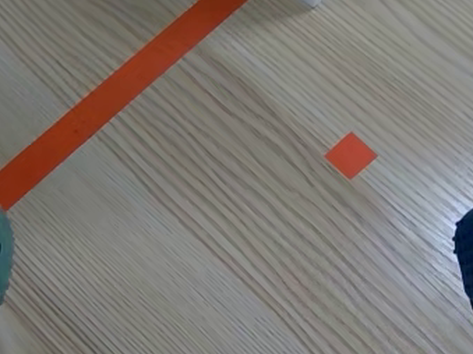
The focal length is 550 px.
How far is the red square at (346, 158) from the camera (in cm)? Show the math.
Actual span ≈ 1.9 cm
Edges: (337, 168), (363, 142)
Span in the image = √((363 − 337)² + (168 − 142)²) = 37 px
Depth = focal length × actual span ÷ span in the image = 550 × 1.9 ÷ 37 = 28.2 cm
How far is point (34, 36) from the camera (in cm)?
30.5
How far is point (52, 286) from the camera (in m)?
0.27
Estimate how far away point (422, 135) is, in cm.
28.5
